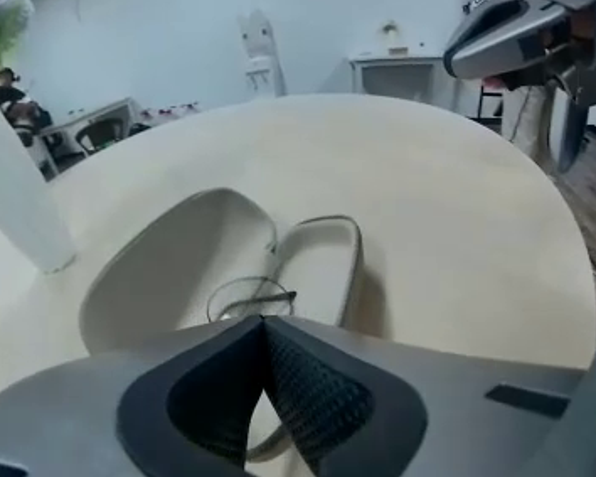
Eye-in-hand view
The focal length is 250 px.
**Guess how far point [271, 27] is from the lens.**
approximately 1.86 meters

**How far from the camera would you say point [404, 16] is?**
approximately 1.70 meters

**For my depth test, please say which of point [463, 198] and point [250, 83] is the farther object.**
point [250, 83]

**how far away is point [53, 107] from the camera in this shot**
approximately 2.47 meters

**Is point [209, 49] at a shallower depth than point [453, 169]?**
no

